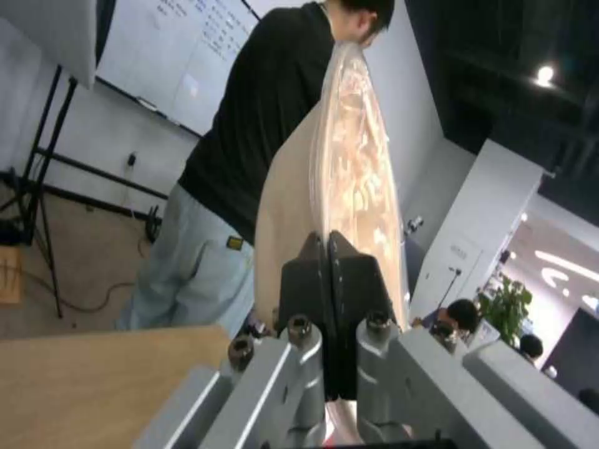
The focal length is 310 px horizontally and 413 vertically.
What is the direct line distance between point (430, 124) and point (302, 285)? Answer in inches.
=> 220 in
What distance is point (191, 40) from the camera at? Answer in inches.
=> 86 in
how far away is point (430, 124) from the camera in this shot
Answer in inches.
=> 200 in
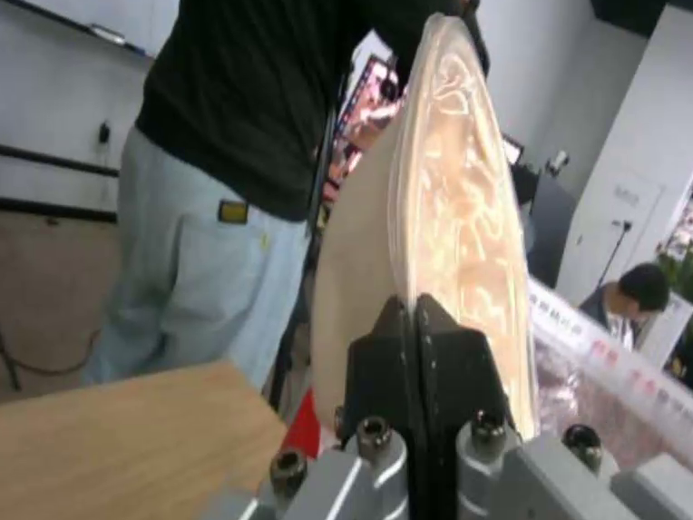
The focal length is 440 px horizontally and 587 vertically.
What is the direct line distance between point (104, 160) and point (89, 69)? Answer in inches.
=> 14 in
What distance is point (104, 160) from the camera at? Answer in inches.
=> 96 in
how far away is point (570, 27) from the camera in this shot
Answer in inches.
=> 186 in
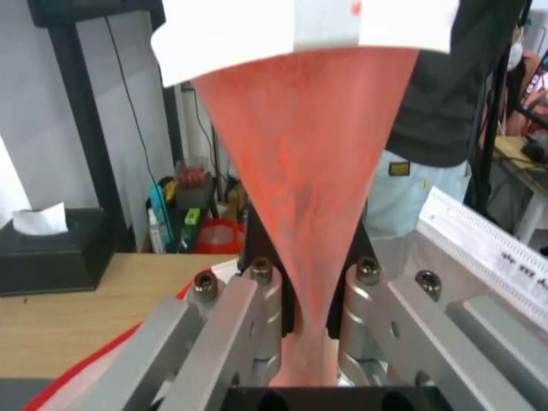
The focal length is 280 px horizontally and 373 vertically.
What is the direct line distance between point (168, 179) and point (42, 76)? Answer in inches.
=> 23 in
What distance is point (189, 168) from the camera at? Answer in inches.
=> 46 in
how far away is point (42, 76) from the camera in this shot
Answer in inches.
=> 25 in
